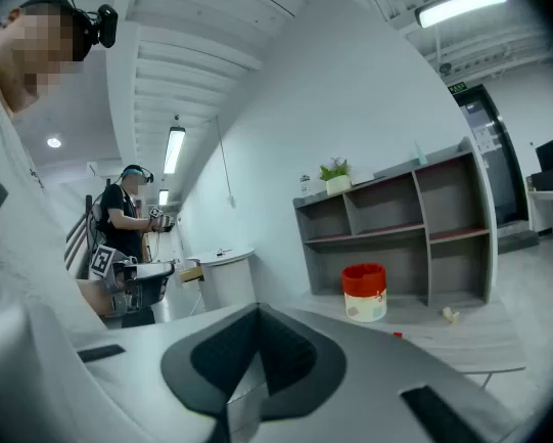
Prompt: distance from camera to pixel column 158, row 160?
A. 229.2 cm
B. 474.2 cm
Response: A

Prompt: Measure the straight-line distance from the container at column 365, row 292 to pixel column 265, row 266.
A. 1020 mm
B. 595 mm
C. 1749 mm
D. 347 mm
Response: A

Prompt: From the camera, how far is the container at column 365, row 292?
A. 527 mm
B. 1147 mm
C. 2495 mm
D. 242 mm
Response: A

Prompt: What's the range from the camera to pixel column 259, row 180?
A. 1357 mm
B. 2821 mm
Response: A

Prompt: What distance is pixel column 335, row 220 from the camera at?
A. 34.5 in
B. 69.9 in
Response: A

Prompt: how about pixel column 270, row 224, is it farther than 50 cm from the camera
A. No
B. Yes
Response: B

